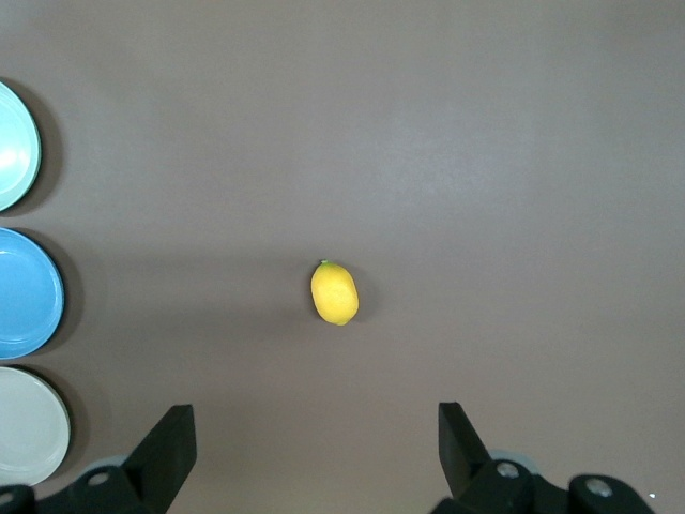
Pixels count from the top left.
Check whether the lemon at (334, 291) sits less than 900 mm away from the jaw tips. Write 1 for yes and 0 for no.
1
